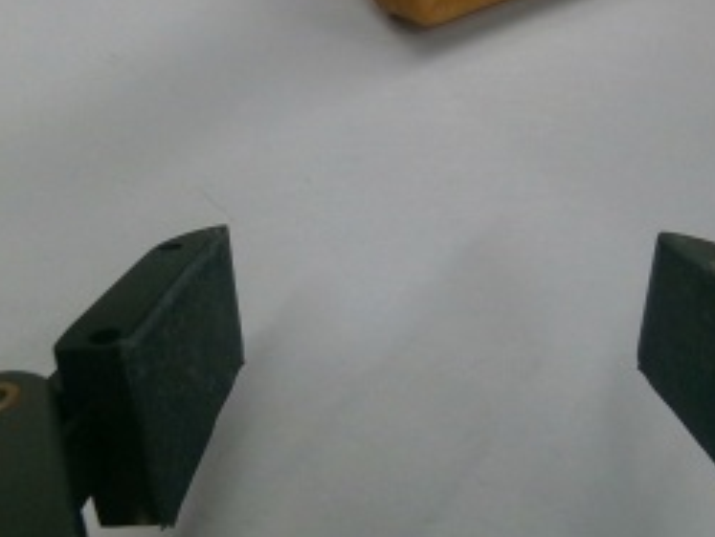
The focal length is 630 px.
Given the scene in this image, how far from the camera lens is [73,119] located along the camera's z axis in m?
0.144

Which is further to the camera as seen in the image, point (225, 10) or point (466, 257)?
point (225, 10)

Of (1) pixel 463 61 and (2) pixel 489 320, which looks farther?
(1) pixel 463 61

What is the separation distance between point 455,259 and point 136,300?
7.7cm

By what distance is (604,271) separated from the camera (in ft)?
0.464

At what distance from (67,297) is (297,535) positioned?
2.48 inches

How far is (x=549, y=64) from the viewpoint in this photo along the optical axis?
17.3cm

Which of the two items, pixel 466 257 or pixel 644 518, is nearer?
pixel 644 518

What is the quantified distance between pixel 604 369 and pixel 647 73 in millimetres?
96

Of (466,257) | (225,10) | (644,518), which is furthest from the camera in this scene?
(225,10)

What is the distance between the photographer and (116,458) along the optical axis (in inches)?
2.87

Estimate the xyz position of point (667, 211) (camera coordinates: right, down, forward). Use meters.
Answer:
(0.078, -0.014, 0.153)

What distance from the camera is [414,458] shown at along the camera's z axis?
0.116 meters

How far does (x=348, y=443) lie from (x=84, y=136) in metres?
0.089

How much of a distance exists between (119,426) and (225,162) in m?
0.083

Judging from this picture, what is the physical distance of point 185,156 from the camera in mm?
143

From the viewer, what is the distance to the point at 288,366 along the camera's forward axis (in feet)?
0.400

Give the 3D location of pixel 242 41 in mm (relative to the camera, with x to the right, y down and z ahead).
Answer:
(-29, -57, 162)

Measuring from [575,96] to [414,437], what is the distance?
0.106 metres

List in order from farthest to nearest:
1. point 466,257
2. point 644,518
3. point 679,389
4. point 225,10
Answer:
point 225,10
point 466,257
point 644,518
point 679,389

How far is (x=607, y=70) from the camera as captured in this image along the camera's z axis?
0.175m

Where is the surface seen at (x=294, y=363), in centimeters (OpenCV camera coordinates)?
(-1.2, 1.9, 12.2)

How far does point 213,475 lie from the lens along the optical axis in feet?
0.363
